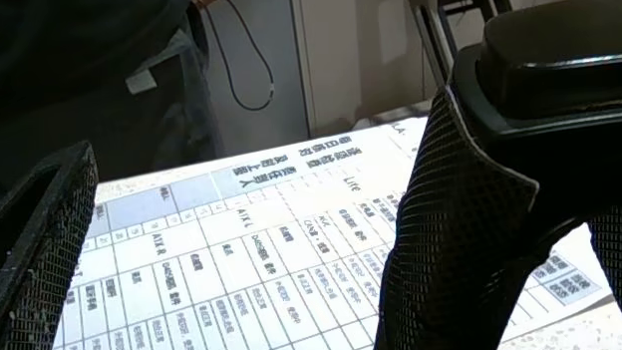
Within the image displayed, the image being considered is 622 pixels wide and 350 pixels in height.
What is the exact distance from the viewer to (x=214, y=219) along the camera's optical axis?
383 mm

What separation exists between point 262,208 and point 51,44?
0.20 m

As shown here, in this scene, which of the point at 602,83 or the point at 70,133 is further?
the point at 70,133

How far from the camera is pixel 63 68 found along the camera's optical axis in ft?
1.53

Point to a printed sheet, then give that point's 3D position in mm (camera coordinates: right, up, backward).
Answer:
[204, 298], at (-54, -63, -326)

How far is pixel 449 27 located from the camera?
1.33 metres

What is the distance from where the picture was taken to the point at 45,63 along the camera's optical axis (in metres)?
0.46

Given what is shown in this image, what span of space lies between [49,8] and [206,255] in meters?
0.22

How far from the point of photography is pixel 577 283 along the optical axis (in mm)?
311

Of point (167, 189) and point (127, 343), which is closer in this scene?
point (127, 343)

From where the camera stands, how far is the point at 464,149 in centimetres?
8.6

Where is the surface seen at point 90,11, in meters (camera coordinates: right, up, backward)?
(-0.157, 0.116, -0.458)

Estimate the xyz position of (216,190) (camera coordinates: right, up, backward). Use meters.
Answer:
(-0.060, -0.010, -0.410)

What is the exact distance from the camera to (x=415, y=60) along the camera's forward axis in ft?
5.91

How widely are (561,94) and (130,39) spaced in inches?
17.75

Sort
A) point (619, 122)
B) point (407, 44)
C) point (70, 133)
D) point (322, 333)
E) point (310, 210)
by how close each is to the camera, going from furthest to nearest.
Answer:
point (407, 44) → point (70, 133) → point (310, 210) → point (322, 333) → point (619, 122)

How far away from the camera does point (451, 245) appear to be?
9.2 cm
